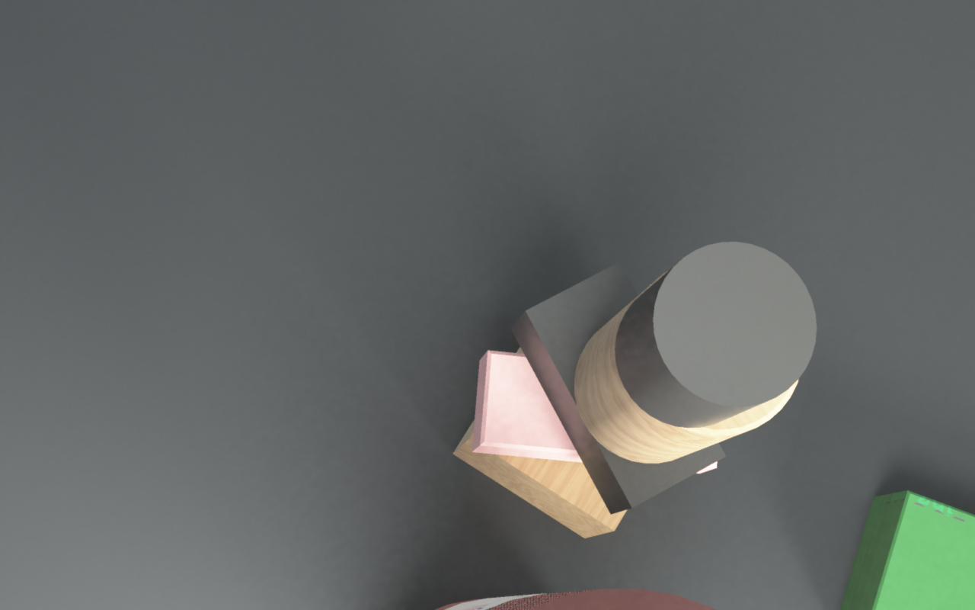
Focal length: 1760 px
Quick one: depth of the spot at (41, 93)? Tell me briefly. 58.6 cm.
The cylinder located at (716, 335) and the spot at (553, 428): which one is nearer to the camera? Answer in a sentence. The cylinder located at (716, 335) is nearer.
how far away is the spot at (730, 247) from the camera in this shot
Answer in a sentence. I'd estimate 36.9 cm.
Find the distance between the spot at (897, 285) and the camera. Tell me briefly. Somewhere near 61.0 cm.
Determine whether the spot at (486, 435) is located at a distance greater than 100 cm from the camera. Yes or no? No.
Report the depth value at the spot at (551, 398). Tell me briefly. 50.8 cm, roughly.
